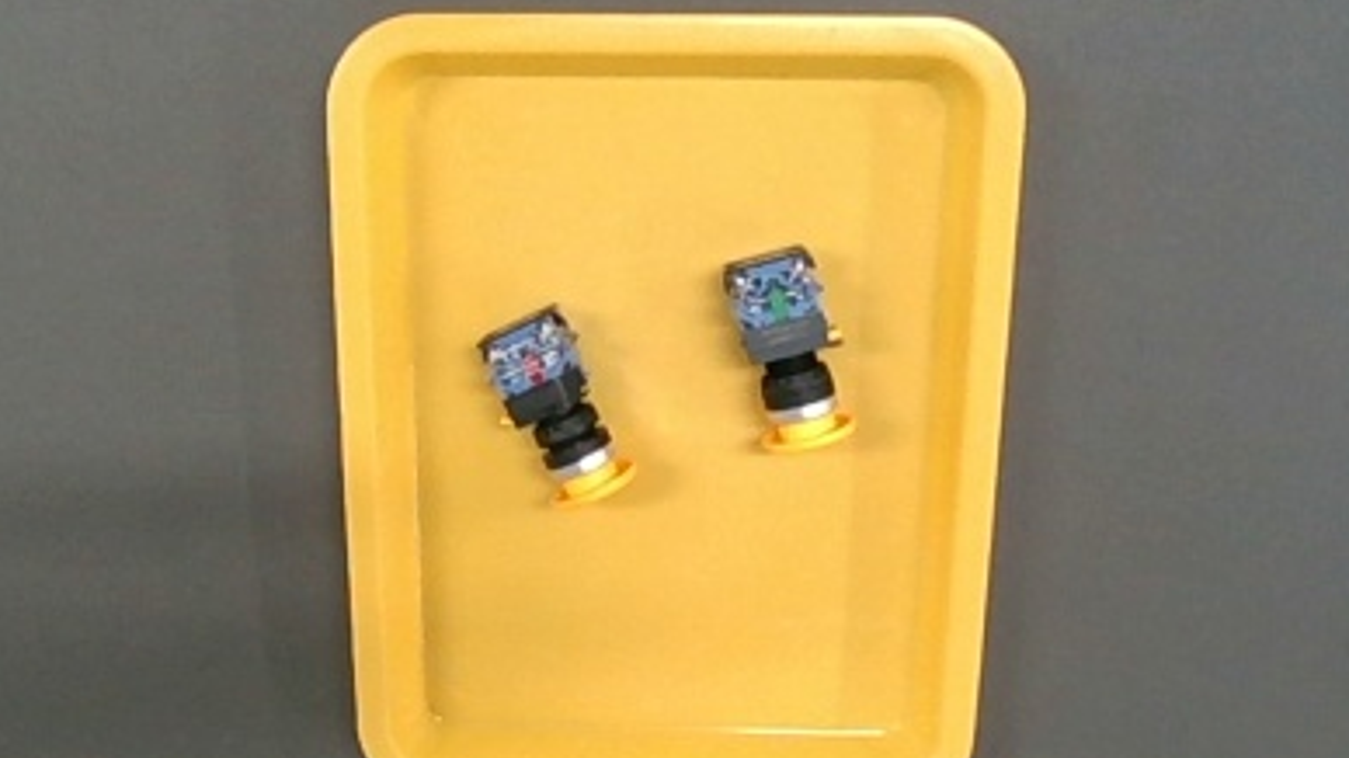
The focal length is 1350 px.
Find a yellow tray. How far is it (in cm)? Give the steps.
Location: (745, 631)
Endpoints: (342, 410), (999, 416)
Size in the image = √((999 - 342)² + (416 - 410)²) = 657 px
Real size ≈ 26.5 cm
Distance from the camera = focal length · real size / size in the image = 1350 · 26.5 / 657 = 54.5 cm
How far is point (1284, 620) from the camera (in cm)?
58.0
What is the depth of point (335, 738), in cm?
61.9
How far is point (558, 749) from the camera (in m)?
0.605
